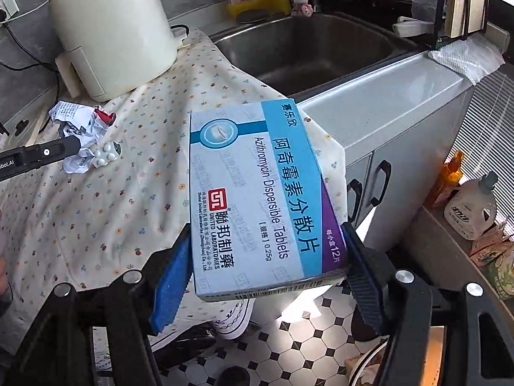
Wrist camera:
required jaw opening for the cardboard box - 6 cm
